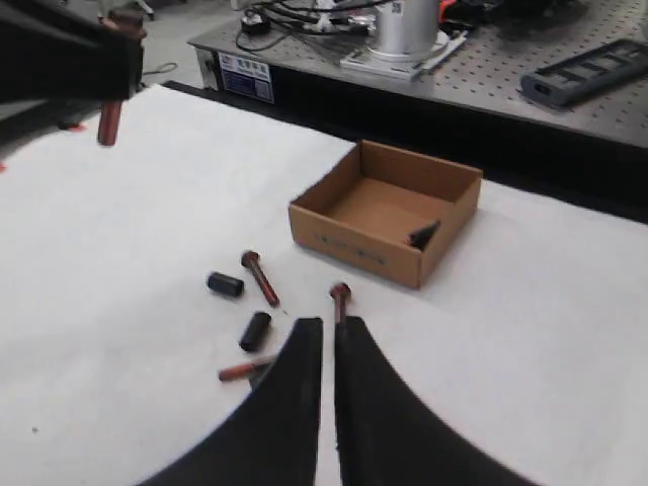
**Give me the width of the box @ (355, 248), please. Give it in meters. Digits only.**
0.155

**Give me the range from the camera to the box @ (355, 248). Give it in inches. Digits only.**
18.5

